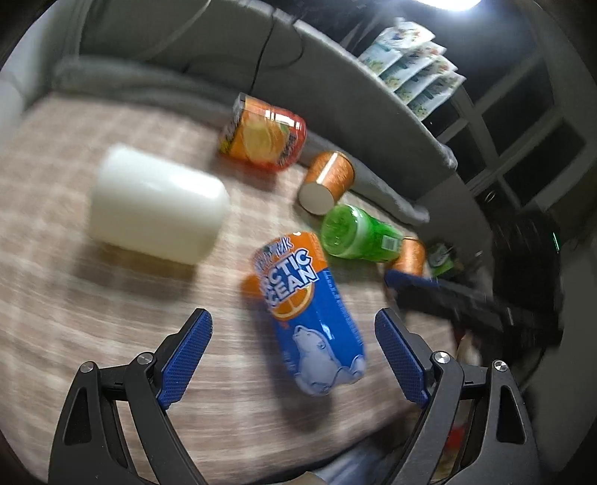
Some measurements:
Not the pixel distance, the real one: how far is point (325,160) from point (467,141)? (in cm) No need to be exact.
160

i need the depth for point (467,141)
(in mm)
1160

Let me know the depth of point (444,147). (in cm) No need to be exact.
43

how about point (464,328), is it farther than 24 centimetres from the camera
no

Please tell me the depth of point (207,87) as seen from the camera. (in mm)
259

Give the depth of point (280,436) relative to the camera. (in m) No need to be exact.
0.14

